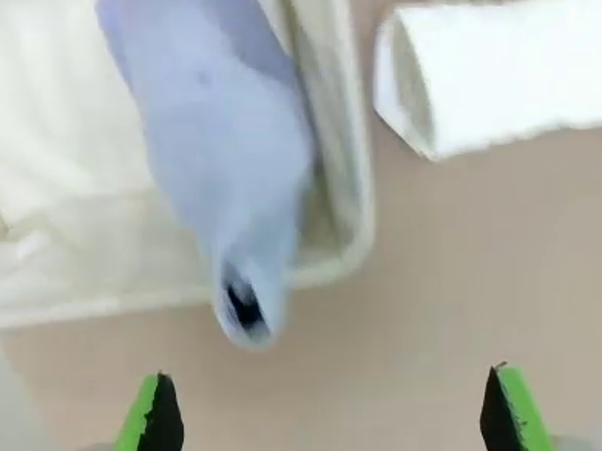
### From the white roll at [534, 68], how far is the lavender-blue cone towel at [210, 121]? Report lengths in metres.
Approximately 0.190 m.

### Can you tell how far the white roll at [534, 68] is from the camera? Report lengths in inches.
Approximately 11.7 in.

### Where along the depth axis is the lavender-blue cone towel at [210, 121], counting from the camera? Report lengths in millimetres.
Approximately 239 mm.

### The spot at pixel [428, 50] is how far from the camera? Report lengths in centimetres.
Approximately 29.3 cm.

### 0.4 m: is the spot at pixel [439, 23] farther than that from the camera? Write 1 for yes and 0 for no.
0

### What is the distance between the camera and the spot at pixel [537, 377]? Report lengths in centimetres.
Approximately 49.2 cm.

